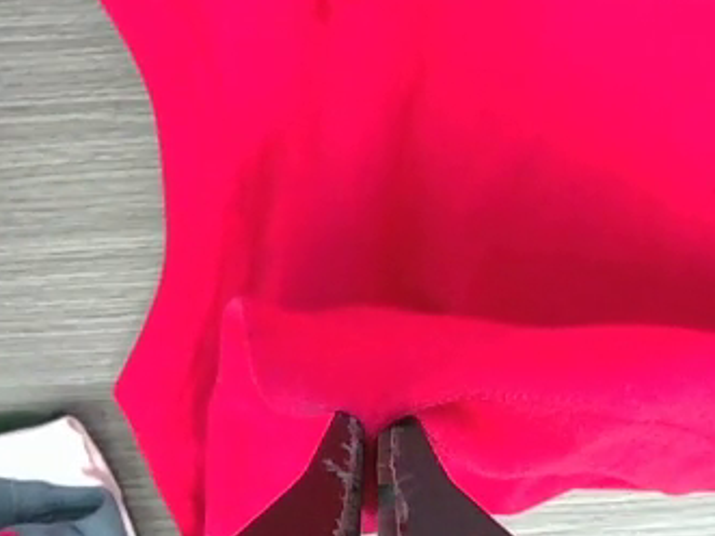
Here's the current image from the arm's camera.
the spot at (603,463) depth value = 26.7 centimetres.
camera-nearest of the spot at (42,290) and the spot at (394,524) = The spot at (394,524).
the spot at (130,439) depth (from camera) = 31.0 centimetres.
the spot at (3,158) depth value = 30.2 centimetres.
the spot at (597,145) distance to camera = 27.6 centimetres.
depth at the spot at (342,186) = 28.4 centimetres.
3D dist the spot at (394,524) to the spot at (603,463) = 19.3 centimetres.
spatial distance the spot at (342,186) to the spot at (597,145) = 8.4 centimetres.
